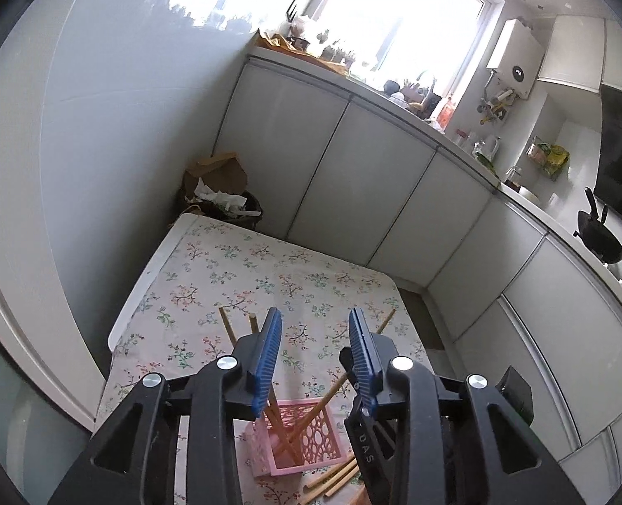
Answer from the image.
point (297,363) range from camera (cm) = 37.4
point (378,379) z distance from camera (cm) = 7.3
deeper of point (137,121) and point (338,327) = point (338,327)
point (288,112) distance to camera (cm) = 78.8
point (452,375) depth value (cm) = 88.7
